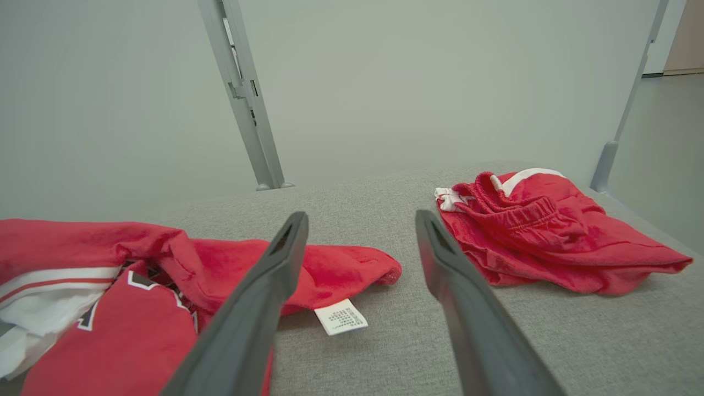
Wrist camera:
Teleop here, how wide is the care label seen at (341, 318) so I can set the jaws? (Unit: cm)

2.6 cm.

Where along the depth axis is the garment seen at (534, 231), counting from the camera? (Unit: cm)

20.9 cm.

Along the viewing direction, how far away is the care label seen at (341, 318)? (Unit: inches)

7.0 in.

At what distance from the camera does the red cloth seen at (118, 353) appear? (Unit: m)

0.158 m.

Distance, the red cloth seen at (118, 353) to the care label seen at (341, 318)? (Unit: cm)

13.7 cm.

